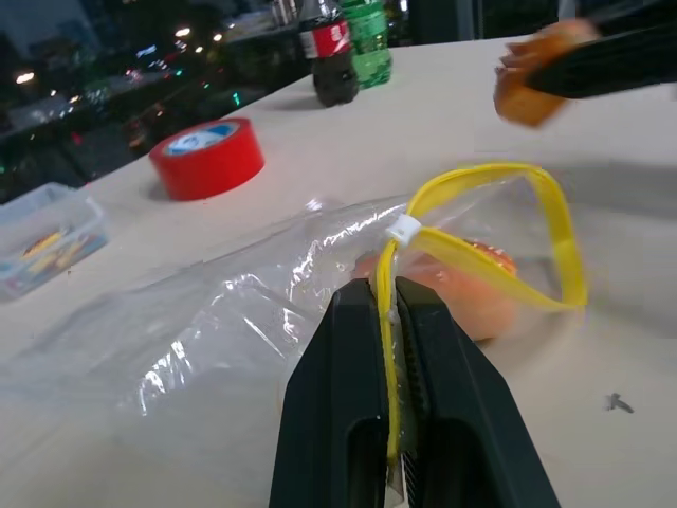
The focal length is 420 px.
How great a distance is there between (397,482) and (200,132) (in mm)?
440

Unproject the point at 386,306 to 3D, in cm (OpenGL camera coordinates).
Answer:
(0.9, -0.9, -8.1)

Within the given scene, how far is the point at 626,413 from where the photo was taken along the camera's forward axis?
0.440 ft

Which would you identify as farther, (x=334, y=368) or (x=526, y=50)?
(x=526, y=50)

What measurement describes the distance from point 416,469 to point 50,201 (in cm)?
46.6

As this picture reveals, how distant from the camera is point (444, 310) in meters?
0.077

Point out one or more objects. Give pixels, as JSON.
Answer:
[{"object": "bag", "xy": [266, 329]}]

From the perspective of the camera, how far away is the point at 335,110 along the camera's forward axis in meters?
0.508

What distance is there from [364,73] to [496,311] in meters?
0.455

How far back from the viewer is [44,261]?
13.43 inches

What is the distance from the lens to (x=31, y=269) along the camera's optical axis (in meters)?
0.336

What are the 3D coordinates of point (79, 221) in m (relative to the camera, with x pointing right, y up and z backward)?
(-0.238, 0.037, -0.379)

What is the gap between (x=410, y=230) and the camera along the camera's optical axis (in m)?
0.099

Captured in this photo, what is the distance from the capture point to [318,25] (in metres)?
0.467

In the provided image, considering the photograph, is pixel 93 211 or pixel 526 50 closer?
pixel 526 50

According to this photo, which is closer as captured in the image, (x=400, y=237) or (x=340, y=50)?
(x=400, y=237)

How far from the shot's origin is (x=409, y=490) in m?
0.067

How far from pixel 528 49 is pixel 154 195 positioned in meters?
0.374
